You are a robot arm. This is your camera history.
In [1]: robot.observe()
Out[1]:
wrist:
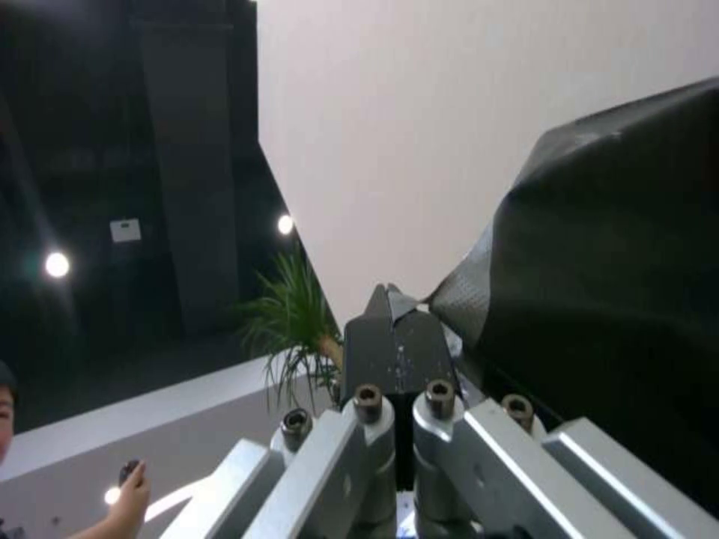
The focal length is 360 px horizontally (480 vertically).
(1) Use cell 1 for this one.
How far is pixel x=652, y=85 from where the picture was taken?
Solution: approx. 10.9 inches
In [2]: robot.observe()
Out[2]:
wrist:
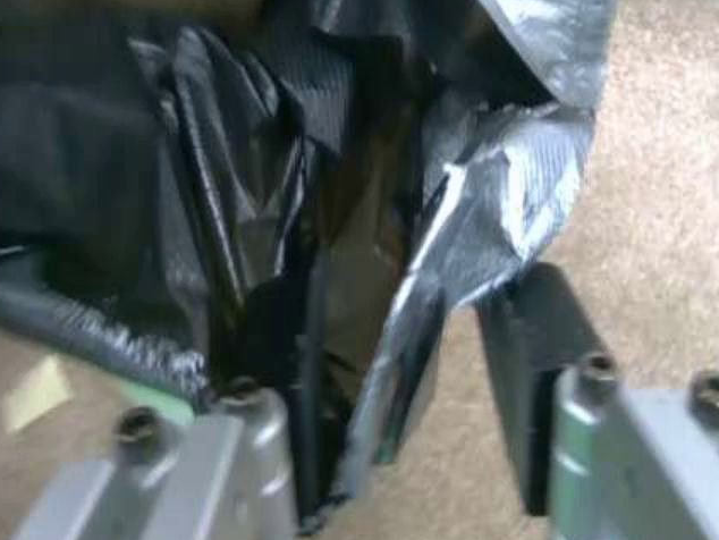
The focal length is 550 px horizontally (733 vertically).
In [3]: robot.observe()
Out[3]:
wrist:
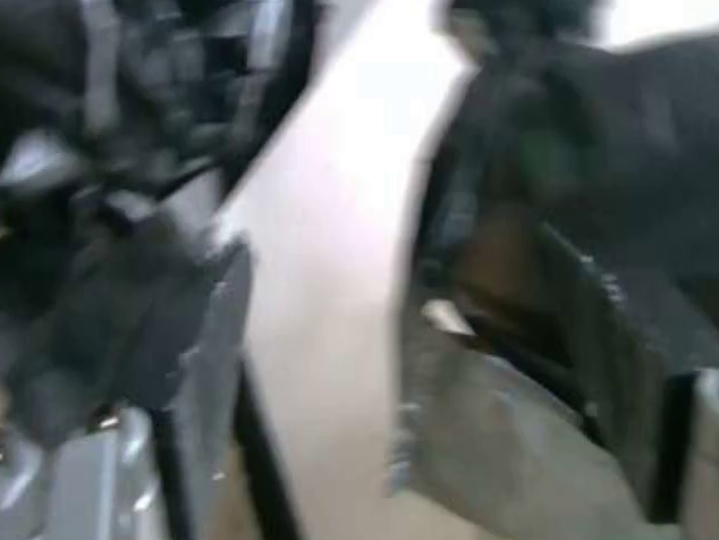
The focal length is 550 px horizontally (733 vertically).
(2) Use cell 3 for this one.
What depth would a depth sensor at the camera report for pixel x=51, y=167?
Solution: approx. 21.6 inches
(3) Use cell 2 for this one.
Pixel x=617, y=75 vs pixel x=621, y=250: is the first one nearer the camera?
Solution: nope
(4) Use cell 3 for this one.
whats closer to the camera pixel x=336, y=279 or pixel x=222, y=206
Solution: pixel x=336, y=279
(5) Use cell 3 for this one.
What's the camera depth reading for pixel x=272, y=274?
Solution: approx. 28.7 inches
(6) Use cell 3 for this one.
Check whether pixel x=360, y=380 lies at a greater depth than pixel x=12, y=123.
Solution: yep
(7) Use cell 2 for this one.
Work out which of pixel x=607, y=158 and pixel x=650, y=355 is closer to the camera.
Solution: pixel x=650, y=355
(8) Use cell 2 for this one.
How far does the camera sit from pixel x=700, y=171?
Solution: approx. 17.6 inches
